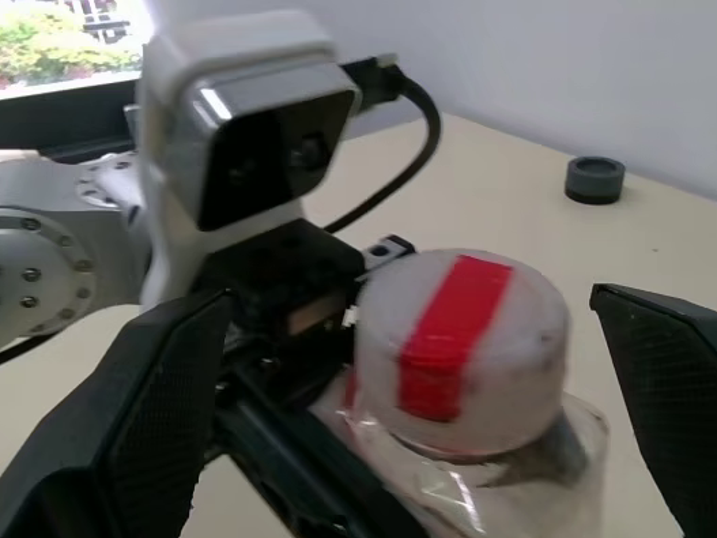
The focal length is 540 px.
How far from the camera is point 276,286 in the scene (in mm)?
134

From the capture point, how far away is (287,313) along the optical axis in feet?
0.429

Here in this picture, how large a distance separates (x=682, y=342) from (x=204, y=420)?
0.238ft

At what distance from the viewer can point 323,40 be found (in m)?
0.116

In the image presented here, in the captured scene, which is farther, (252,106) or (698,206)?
(698,206)

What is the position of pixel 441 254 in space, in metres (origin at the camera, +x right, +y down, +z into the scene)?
(0.015, -0.003, 0.100)

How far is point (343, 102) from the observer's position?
0.121 m

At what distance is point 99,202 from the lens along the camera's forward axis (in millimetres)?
185

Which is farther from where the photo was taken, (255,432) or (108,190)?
(108,190)

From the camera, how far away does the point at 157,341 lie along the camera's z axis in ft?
0.243

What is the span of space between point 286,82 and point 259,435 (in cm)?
7.5

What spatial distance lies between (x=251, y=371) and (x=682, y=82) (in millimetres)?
679

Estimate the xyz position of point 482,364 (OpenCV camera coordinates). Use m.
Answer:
(0.018, 0.014, 0.080)

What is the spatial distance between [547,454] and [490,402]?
2.0 centimetres

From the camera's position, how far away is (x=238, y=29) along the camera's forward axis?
0.111m

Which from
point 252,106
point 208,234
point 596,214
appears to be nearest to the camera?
point 252,106

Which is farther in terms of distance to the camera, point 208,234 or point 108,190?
point 108,190

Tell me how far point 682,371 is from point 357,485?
5.9cm

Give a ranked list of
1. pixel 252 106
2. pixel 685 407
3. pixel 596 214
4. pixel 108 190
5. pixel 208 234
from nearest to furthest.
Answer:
1. pixel 685 407
2. pixel 252 106
3. pixel 208 234
4. pixel 108 190
5. pixel 596 214

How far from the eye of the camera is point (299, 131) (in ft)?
0.392

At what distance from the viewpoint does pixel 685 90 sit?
24.41 inches

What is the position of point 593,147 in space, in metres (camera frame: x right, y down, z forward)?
(0.325, -0.167, 0.736)

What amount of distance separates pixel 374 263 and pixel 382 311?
6.4 cm
